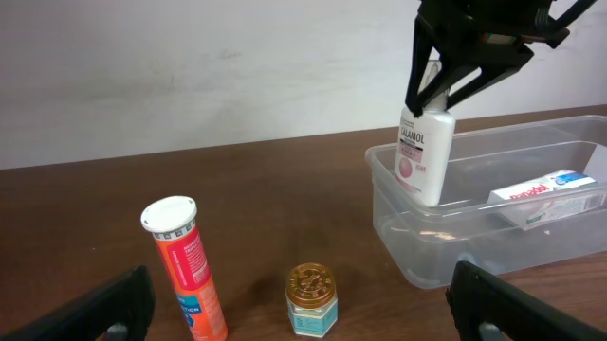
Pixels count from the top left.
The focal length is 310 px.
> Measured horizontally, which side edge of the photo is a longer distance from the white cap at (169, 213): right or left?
Right.
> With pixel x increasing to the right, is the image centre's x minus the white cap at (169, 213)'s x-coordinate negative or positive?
Positive.
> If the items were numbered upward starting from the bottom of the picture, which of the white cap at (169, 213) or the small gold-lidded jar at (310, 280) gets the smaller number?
The small gold-lidded jar.
